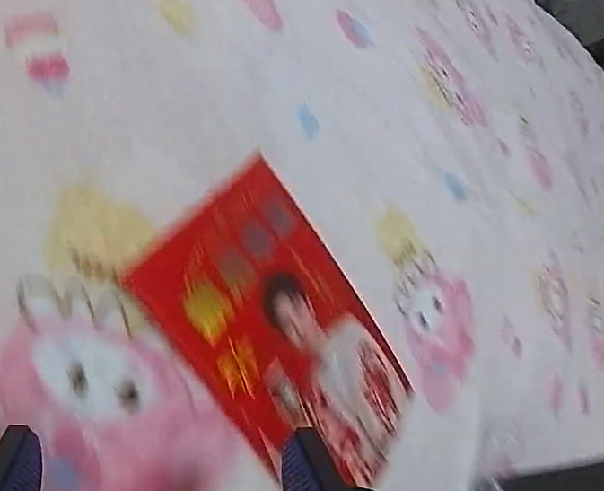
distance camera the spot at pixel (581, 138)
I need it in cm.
Roughly 74.9 cm
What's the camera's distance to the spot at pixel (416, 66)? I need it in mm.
Roughly 378 mm
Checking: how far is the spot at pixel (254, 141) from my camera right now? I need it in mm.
Roughly 214 mm
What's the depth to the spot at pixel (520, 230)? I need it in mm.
Roughly 419 mm
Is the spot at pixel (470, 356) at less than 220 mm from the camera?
No
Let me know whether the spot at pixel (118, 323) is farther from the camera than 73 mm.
Yes
